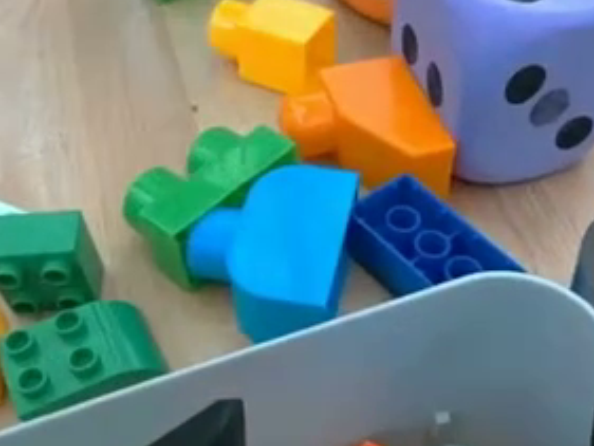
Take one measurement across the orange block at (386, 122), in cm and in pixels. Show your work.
Real span: about 6.9 cm
Edge pixels: (281, 108), (447, 131)
Apparent span = sqrt((447 - 281)^2 + (131 - 108)^2) = 168 px
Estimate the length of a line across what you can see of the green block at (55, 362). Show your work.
Real span: about 4.6 cm
Edge pixels: (4, 380), (148, 331)
Apparent span = sqrt((148 - 4)^2 + (380 - 331)^2) = 152 px
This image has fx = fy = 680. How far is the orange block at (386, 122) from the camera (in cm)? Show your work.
Distance = focal length * real span / apparent span = 680 * 6.9 / 168 = 27.9 cm
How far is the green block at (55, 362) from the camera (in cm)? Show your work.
Distance = focal length * real span / apparent span = 680 * 4.6 / 152 = 20.6 cm
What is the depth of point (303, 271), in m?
0.226
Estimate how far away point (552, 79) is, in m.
0.251
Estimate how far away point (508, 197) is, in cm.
29.3
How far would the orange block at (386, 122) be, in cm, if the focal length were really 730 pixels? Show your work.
Distance = focal length * real span / apparent span = 730 * 6.9 / 168 = 30.0 cm
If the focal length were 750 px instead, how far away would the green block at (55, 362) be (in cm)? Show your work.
Distance = focal length * real span / apparent span = 750 * 4.6 / 152 = 22.7 cm
